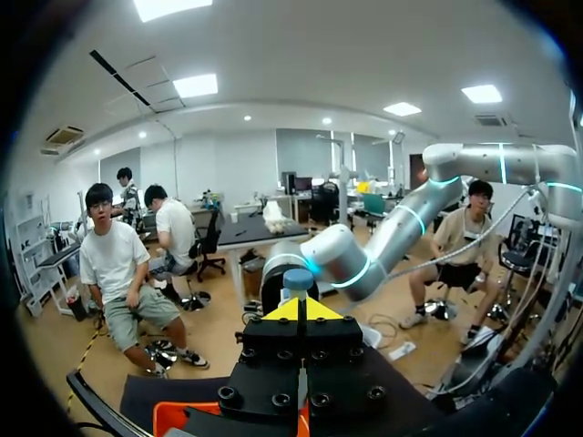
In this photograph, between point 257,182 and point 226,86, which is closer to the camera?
point 226,86

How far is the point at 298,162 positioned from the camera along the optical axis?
510.2 cm

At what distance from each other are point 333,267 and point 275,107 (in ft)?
11.74

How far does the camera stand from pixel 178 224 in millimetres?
1421

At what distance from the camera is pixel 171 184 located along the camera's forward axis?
156.68 inches

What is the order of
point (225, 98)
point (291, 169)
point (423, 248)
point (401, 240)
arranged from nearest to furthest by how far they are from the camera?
point (401, 240) < point (225, 98) < point (423, 248) < point (291, 169)

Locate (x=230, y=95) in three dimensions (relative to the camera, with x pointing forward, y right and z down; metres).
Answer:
(2.405, -1.123, -2.114)

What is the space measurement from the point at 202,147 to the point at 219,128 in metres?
0.62

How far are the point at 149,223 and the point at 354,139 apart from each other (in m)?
6.14

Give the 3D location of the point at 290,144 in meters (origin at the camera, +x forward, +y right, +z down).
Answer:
(4.898, -0.279, -2.255)

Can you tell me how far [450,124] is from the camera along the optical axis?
10.634 feet

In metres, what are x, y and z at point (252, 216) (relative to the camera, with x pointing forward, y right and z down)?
(2.213, -0.556, -0.132)

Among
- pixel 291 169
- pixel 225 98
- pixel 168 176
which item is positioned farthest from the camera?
pixel 291 169

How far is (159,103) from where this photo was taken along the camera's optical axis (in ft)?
6.29

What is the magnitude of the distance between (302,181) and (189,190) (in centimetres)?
294.1

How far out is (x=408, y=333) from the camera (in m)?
1.22

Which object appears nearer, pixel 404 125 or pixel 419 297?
pixel 419 297

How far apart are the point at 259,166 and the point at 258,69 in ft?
9.67

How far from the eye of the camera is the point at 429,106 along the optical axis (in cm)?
261.3

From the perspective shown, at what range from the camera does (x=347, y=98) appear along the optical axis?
9.424 feet

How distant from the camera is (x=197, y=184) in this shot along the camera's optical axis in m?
4.11

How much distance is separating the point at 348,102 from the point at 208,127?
3.09 meters

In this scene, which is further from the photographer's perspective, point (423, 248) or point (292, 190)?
point (292, 190)
